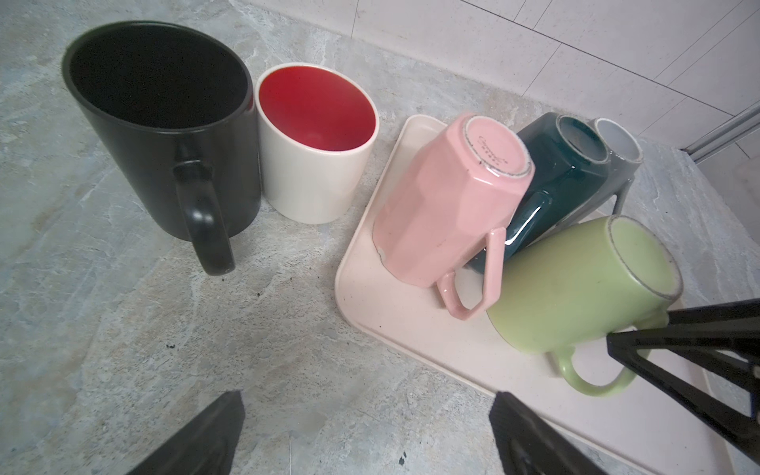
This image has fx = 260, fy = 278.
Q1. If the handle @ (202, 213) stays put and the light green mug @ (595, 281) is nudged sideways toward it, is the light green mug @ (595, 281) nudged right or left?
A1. left

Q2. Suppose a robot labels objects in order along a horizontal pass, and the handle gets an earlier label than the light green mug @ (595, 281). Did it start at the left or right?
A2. left

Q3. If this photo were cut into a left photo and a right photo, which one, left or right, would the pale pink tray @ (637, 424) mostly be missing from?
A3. left

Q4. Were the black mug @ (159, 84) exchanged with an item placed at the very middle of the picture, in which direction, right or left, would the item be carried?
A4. left

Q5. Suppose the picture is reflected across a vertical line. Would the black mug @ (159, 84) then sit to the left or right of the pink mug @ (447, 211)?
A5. right

